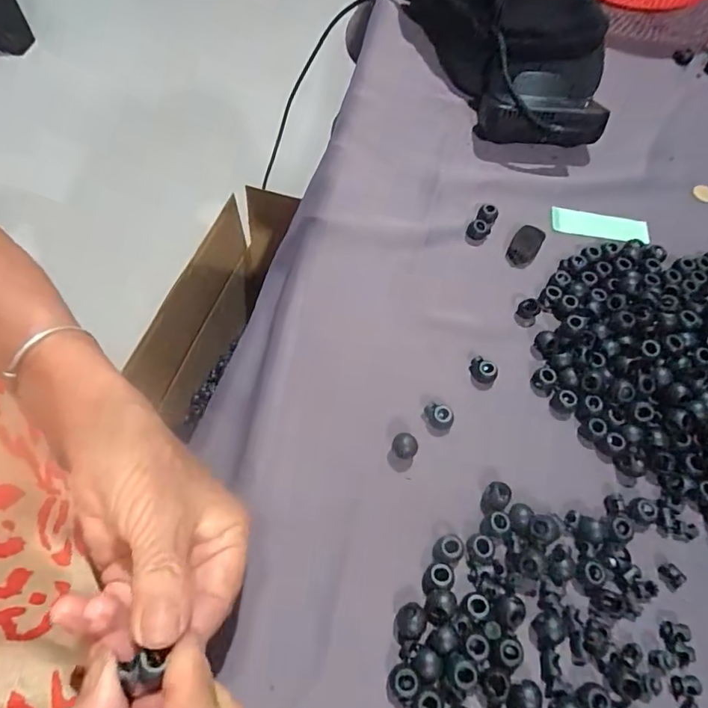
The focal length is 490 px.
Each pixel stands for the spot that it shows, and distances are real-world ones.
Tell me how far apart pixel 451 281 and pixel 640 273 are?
0.14 m

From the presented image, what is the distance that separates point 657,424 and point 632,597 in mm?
108

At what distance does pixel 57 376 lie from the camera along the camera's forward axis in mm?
259

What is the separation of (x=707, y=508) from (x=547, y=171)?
292 mm

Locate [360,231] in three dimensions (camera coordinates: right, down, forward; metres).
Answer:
(0.005, -0.097, 0.390)

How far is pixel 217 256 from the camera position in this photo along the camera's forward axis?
0.72 m

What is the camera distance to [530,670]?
0.26 metres

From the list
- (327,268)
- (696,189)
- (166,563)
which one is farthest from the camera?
(696,189)

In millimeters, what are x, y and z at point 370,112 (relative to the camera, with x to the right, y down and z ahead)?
(16, -229, 464)

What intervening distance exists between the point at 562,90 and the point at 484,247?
0.608 ft

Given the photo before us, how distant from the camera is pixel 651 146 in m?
0.45

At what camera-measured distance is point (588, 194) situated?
0.42 m

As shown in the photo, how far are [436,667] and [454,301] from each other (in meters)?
0.23

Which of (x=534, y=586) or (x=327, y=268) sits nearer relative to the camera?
(x=534, y=586)

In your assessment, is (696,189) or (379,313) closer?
(379,313)

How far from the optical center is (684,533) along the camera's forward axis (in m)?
0.29

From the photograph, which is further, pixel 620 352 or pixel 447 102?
pixel 447 102

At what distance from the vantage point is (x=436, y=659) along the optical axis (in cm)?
24.9

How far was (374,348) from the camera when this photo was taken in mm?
369

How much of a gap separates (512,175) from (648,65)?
0.24 metres

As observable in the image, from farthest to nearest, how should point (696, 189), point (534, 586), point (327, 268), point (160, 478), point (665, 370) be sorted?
point (696, 189) → point (327, 268) → point (665, 370) → point (534, 586) → point (160, 478)

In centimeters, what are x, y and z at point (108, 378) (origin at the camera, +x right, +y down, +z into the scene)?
(-12.9, 1.3, 25.8)

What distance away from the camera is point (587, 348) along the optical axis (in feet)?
1.09
